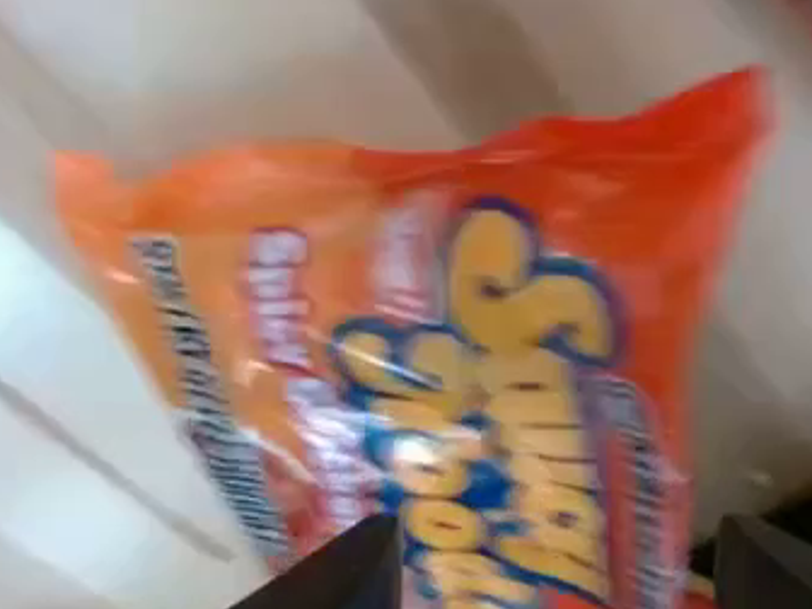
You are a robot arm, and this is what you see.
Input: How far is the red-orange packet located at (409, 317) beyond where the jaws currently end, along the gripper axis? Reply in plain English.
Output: Along the tool axis, the red-orange packet located at (409, 317) sits beyond the tool tip by 1.0 in.
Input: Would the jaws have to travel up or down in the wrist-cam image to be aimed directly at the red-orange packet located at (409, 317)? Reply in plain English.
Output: Going by the hand-eye camera, the hand must shift toward the red-orange packet located at (409, 317) up.
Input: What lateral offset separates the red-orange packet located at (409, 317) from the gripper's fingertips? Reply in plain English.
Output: Centering the tool tip on the red-orange packet located at (409, 317) calls for a sideways translation of 0.9 in left.
